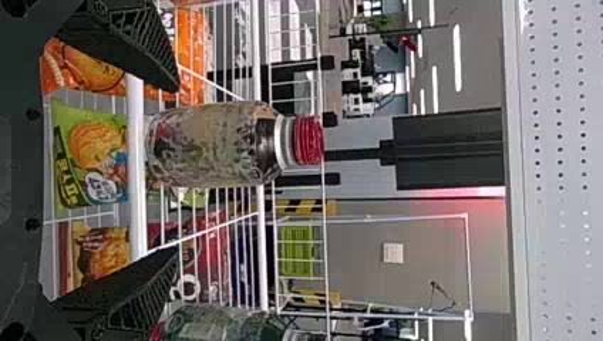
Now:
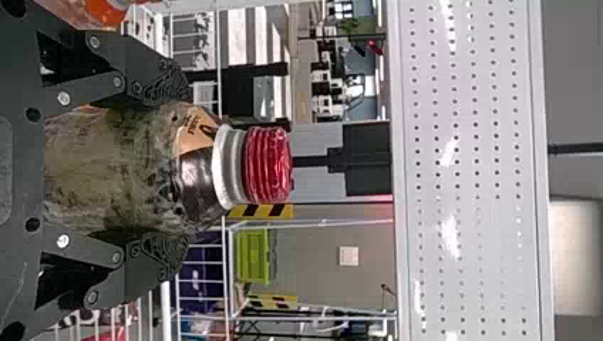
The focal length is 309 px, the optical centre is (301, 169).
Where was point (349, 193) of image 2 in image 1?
[399, 187]
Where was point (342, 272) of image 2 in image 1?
[385, 269]
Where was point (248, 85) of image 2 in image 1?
[287, 82]
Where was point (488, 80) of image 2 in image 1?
out of view
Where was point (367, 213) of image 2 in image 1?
[412, 210]
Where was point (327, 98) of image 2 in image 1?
[358, 97]
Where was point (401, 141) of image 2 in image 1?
[516, 114]
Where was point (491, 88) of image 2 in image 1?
out of view
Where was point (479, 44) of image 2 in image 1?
out of view
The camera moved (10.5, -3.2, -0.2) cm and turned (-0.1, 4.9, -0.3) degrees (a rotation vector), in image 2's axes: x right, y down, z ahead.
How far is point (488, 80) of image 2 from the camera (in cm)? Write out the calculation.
Same point in image 1: out of view, so can't triangulate
Depth ~ 39.9 cm
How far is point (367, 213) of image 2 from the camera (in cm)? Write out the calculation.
Same point in image 1: (412, 210)
Lens distortion: small
Without the rotation = (412, 210) rotated by (0.1, -4.9, 0.3) degrees = (383, 209)
Disparity in x = 383 - 367 = 16 px
Pixels from centre = 383 - 301 = 82 px
Depth = (focal length * move right - pixels from centre * move ahead) / disparity = (309 * 10.5 - 82 * (-0.2)) / 16 = (3244.5 - (-16.4)) / 16 = 3260.9 / 16 = 203.8 cm
